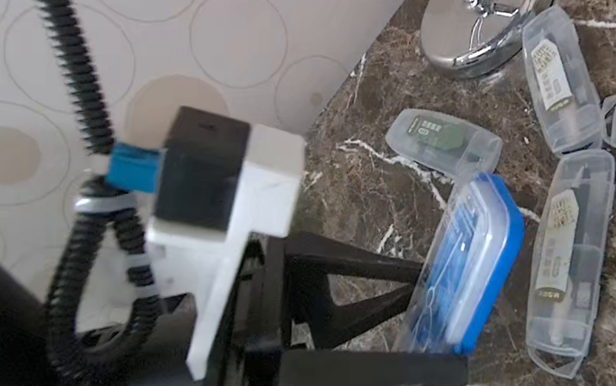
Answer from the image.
- dist pixel (279, 12) to pixel (545, 366) (inches): 19
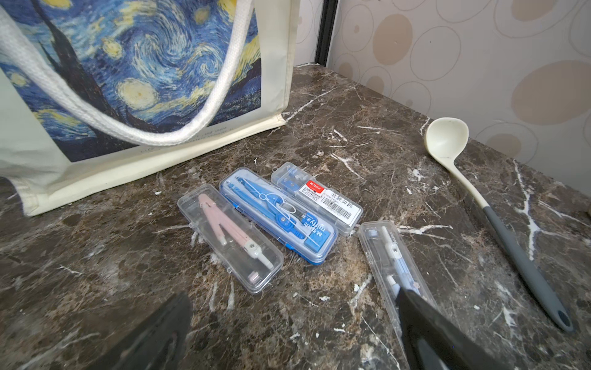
- dist pixel (475, 215) to pixel (529, 81) (inches): 12
